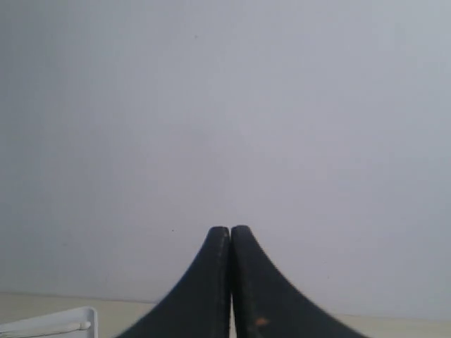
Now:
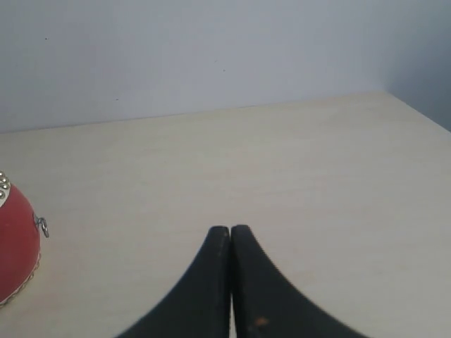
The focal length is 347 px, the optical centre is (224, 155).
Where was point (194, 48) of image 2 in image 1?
[299, 254]
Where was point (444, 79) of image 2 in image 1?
out of view
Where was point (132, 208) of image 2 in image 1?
out of view
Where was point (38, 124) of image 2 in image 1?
[148, 297]
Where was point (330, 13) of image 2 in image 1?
[446, 242]
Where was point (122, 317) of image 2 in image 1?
out of view
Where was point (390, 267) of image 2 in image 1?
out of view
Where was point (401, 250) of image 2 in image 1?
out of view
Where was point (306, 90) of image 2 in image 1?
[417, 309]
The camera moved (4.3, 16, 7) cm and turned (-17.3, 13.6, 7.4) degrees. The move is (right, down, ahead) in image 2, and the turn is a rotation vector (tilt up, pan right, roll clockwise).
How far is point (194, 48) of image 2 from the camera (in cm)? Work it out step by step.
Same point in image 1: (299, 254)
Lens distortion: small
Corrected for the turn = (299, 254) rotated by (17.3, -13.6, -7.4) degrees = (219, 141)
Shift in y = 141 - 48 = 93 px
Pixels from centre = 141 - 155 = -14 px
Depth = (focal length × move down - pixels from centre × move ahead) / shift = (347 × 16 - (-14) × 7) / 93 = (5552 - (-98)) / 93 = 5650 / 93 = 60.8 cm
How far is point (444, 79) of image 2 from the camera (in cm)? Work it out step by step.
Same point in image 1: out of view, so can't triangulate
Depth ≈ 71.1 cm
